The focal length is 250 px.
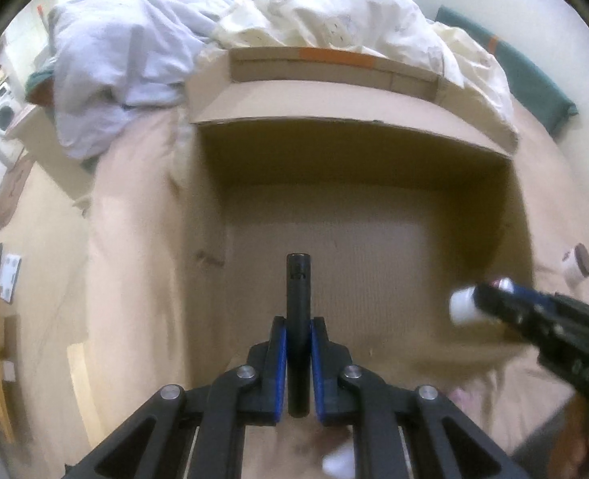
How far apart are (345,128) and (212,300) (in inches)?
6.10

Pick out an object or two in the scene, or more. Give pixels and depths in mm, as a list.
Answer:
- slim black cylinder (298,303): 116 mm
- open cardboard box (357,186): 249 mm

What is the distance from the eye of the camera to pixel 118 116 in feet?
1.007

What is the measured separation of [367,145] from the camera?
17.6 centimetres

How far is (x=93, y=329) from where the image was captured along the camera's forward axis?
8.02 inches

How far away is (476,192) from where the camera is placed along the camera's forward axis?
0.222 meters

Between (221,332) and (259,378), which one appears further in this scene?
(221,332)

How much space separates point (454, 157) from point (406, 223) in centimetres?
8.9

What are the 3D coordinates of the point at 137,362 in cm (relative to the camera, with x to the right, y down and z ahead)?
(-16.0, 11.9, 19.1)

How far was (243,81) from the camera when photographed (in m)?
0.258

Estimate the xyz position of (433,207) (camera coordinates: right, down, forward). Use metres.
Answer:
(0.159, -0.040, 0.251)

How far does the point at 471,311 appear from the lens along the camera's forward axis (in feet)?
0.719

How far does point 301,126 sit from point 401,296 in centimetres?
18.1

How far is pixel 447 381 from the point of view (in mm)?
192

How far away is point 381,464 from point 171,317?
0.749ft

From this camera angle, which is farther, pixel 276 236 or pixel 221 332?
pixel 276 236

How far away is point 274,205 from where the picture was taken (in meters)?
0.239

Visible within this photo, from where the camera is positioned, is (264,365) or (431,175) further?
(431,175)
